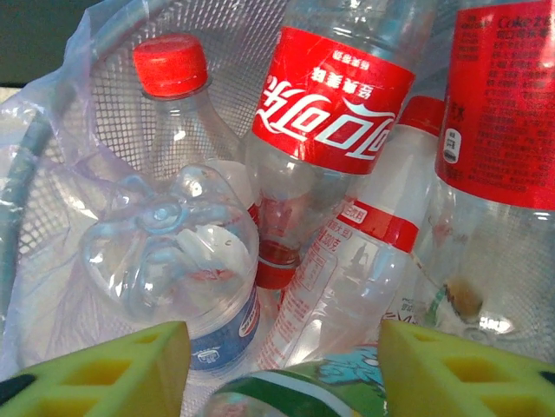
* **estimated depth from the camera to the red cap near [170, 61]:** 140 mm
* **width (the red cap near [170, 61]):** 29 mm
